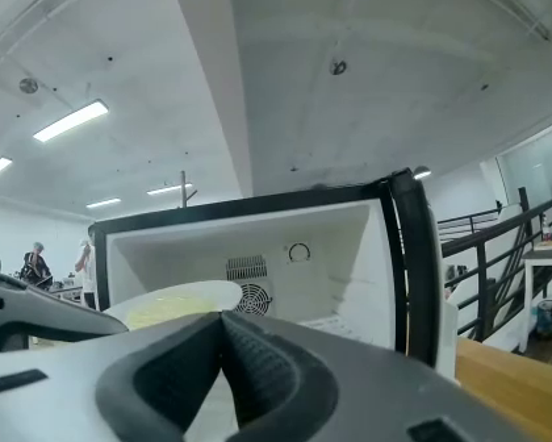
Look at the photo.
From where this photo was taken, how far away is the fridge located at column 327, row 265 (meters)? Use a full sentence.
Looking through the camera, the fridge located at column 327, row 265 is about 0.42 meters away.
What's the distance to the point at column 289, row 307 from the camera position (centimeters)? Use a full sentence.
The estimated depth of the point at column 289, row 307 from the camera is 41 centimeters.
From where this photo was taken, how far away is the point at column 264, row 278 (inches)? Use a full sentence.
From the viewpoint of this photo, the point at column 264, row 278 is 17 inches away.
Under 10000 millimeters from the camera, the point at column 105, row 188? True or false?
true
